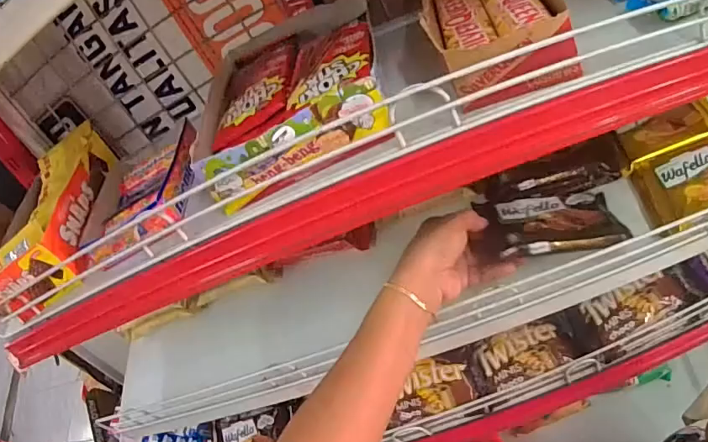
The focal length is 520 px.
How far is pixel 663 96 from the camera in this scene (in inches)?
12.68

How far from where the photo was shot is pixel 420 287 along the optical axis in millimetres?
412

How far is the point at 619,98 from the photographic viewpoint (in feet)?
1.074

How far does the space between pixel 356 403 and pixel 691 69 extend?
34.9cm

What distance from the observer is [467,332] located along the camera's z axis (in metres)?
0.479

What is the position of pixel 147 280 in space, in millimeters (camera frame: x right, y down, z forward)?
(-191, 53, 442)

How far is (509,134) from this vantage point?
35.0 cm

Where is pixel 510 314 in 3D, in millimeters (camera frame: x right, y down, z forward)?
(146, 90, 468)

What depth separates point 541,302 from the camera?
0.457 m

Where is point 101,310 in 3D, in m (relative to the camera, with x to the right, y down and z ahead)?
(-0.261, 0.087, 0.473)

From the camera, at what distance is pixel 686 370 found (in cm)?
82.8

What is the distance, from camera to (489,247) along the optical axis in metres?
0.454

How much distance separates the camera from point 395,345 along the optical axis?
1.266 ft
